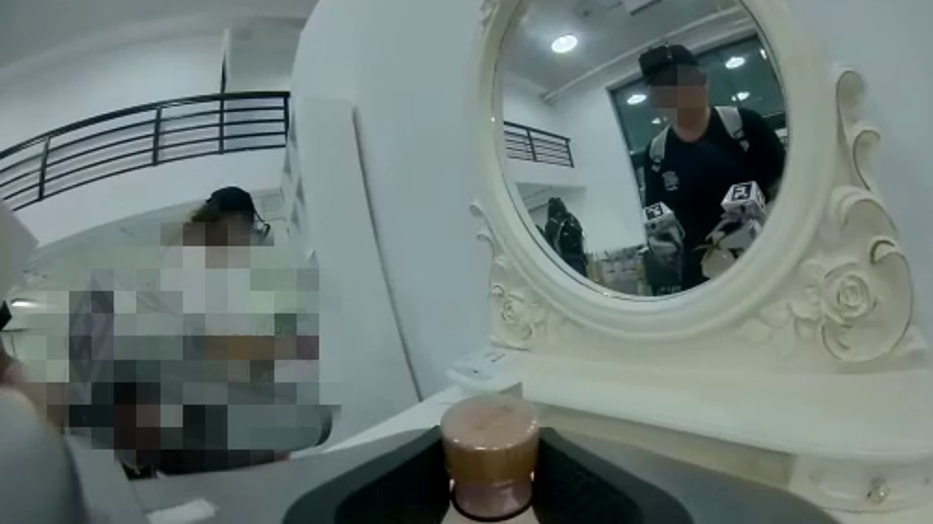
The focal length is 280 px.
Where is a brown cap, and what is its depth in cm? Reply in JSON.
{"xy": [491, 452], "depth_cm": 7.9}
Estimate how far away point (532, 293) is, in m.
0.519
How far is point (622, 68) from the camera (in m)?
0.323
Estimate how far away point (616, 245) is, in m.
0.413
